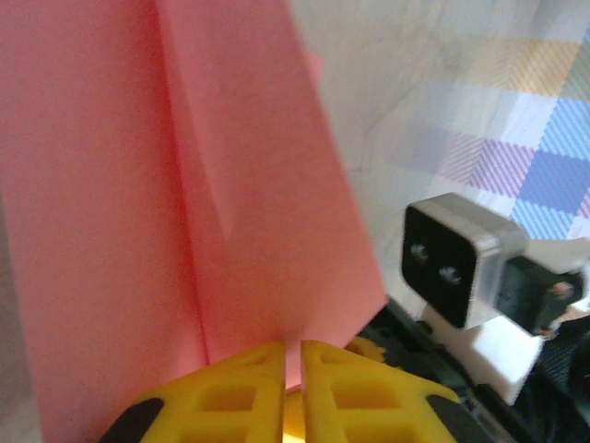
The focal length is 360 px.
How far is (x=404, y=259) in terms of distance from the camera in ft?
0.530

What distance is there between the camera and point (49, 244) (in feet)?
0.217

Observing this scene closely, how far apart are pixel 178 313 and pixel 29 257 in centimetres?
4.5

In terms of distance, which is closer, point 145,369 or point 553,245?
point 145,369

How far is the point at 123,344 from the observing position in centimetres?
8.9

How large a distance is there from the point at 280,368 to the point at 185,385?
0.74 inches

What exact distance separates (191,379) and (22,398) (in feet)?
0.116

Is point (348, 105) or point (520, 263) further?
point (348, 105)

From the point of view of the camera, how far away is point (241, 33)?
85 millimetres

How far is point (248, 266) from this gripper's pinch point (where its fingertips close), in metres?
0.027

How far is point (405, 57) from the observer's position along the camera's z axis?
6.96 inches

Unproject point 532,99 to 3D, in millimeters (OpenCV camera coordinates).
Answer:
(405, -206, 597)

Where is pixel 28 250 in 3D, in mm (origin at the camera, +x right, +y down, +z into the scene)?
(-46, 5, 63)

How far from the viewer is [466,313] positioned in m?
0.135

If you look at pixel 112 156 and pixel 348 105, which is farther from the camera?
pixel 348 105

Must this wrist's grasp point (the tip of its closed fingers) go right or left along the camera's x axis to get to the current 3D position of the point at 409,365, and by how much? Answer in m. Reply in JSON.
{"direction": "right", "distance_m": 0.047}

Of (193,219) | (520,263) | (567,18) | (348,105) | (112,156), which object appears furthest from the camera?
(567,18)

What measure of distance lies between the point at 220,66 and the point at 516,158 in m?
0.664

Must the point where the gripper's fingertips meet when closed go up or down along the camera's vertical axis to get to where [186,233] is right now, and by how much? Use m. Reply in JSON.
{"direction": "up", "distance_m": 0.032}

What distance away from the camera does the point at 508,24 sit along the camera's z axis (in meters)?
0.386

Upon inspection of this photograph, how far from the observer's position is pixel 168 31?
0.070m

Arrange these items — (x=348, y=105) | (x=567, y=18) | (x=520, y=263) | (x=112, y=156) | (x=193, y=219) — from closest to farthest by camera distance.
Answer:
(x=112, y=156) → (x=193, y=219) → (x=520, y=263) → (x=348, y=105) → (x=567, y=18)

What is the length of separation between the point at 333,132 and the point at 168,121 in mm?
79

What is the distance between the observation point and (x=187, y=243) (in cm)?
9.6

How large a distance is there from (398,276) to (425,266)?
21.8 centimetres

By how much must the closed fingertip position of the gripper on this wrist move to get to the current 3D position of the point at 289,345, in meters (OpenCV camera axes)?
(-0.001, 0.003, 0.019)

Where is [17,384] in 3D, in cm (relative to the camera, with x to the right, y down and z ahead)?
(-5.4, 3.2, 7.0)
